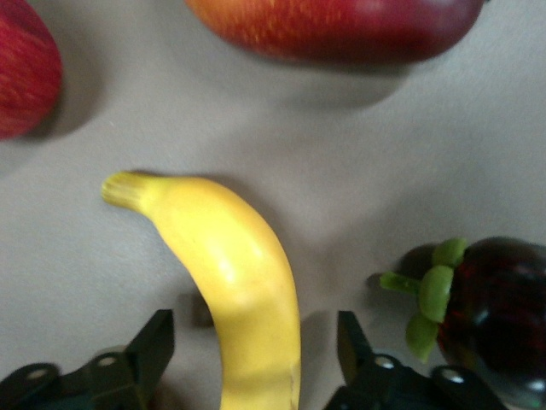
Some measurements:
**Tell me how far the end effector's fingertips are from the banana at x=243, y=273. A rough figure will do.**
I estimate 5 cm.

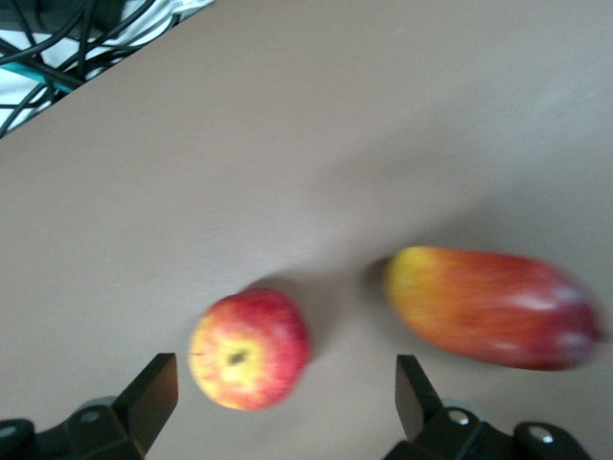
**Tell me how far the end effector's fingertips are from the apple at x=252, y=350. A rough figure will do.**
I estimate 5 cm.

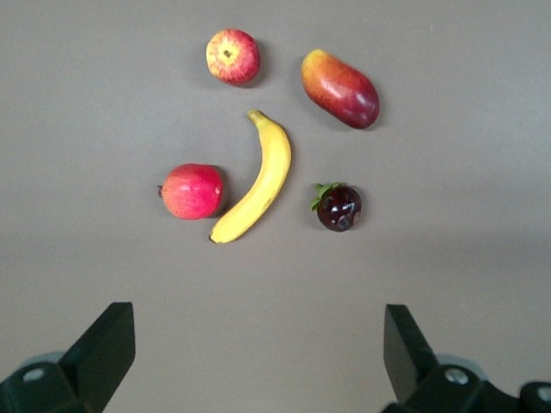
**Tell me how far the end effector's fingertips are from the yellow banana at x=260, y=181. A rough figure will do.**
I estimate 40 cm.

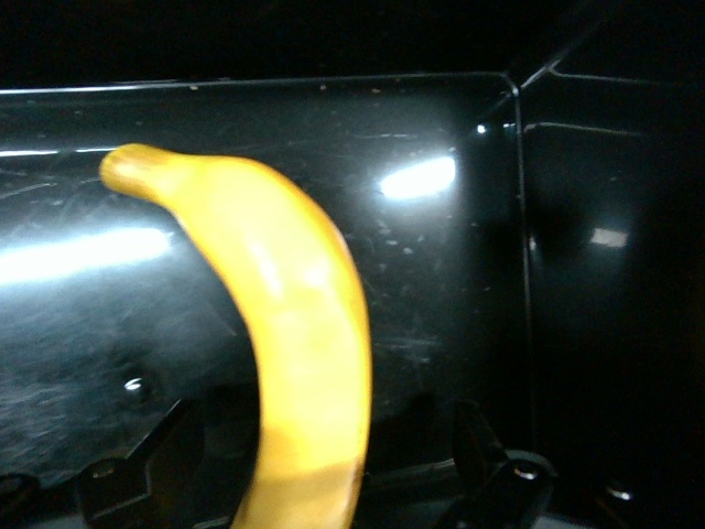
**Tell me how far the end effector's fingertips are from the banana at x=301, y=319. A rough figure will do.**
I estimate 7 cm.

